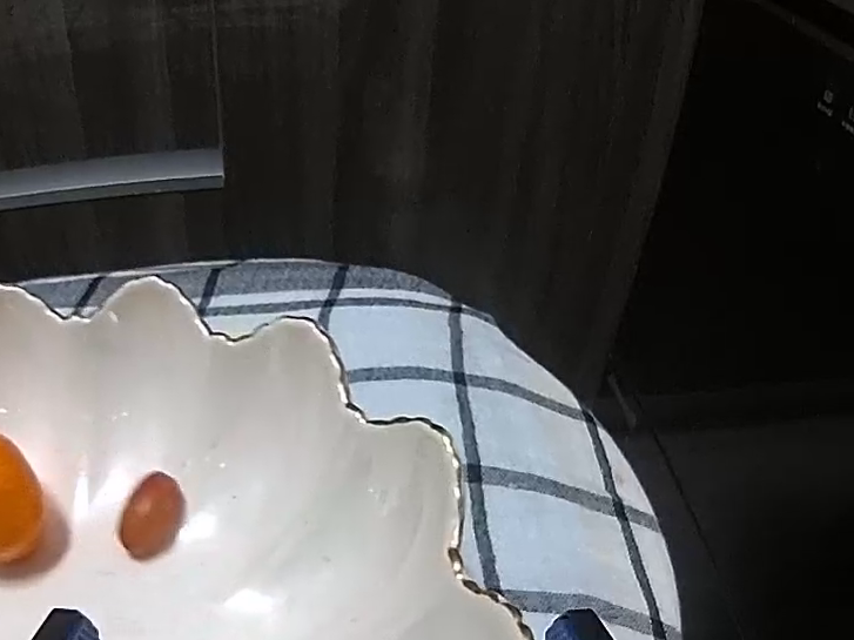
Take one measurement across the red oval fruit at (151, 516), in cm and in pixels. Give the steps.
Actual size ≈ 3.2 cm
Opposite edges: (130, 557), (173, 477)
Size in pixels = √((173 - 130)² + (557 - 477)²) = 91 px
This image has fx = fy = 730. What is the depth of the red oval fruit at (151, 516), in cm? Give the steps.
Distance from the camera = focal length · actual size / size in pixels = 730 · 3.2 / 91 = 25.7 cm
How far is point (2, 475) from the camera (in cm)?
22.3
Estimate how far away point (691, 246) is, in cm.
56.9
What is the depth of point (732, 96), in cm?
46.2
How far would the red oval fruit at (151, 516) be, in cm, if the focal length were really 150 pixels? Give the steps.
Distance from the camera = focal length · actual size / size in pixels = 150 · 3.2 / 91 = 5.3 cm
